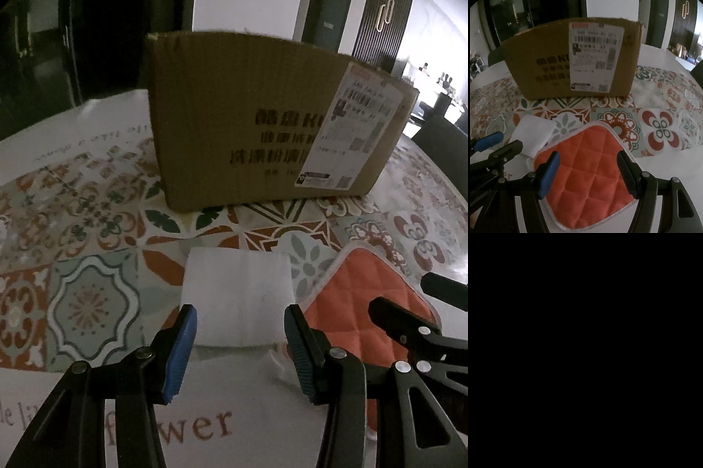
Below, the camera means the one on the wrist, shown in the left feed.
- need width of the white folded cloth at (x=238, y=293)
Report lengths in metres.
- 0.085 metres
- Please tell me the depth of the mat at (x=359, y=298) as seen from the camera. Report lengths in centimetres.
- 17.1 centimetres
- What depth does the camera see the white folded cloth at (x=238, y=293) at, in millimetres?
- 167 millimetres
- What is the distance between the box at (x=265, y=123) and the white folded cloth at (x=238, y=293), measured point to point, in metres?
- 0.125 metres
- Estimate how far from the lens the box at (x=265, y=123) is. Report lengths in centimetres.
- 14.2 centimetres
